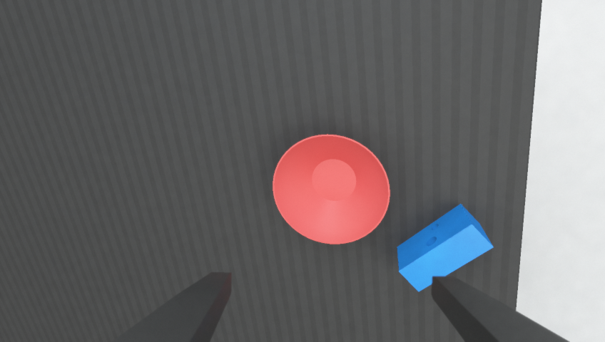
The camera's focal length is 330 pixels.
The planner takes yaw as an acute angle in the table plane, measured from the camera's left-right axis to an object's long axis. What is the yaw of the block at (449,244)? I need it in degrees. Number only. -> 46
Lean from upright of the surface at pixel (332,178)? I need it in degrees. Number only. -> 90
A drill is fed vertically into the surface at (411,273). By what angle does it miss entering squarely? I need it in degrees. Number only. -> 0
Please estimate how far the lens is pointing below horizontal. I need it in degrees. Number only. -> 67
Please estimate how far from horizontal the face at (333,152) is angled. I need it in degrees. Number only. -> 43
